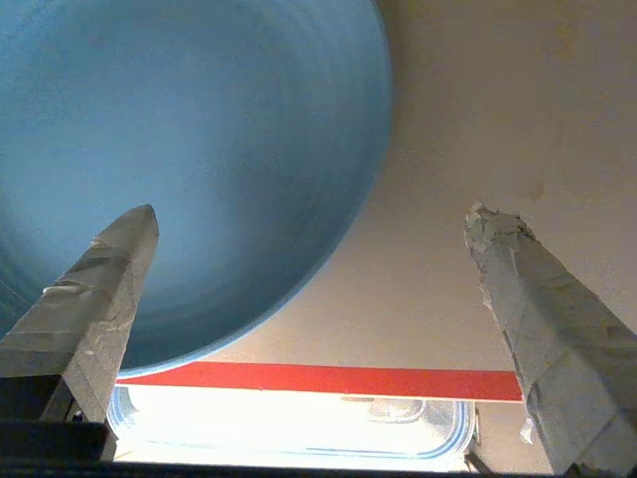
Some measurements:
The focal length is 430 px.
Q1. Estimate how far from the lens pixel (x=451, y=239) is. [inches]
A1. ~6.3 in.

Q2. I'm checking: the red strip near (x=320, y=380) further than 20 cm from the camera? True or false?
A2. False.

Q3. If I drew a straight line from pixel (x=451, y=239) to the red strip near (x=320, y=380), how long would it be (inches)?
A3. ~2.8 in.

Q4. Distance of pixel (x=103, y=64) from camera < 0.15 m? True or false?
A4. False.

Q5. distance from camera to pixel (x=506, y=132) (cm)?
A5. ~16.7 cm.

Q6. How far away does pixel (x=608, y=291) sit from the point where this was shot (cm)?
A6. ~15.3 cm.

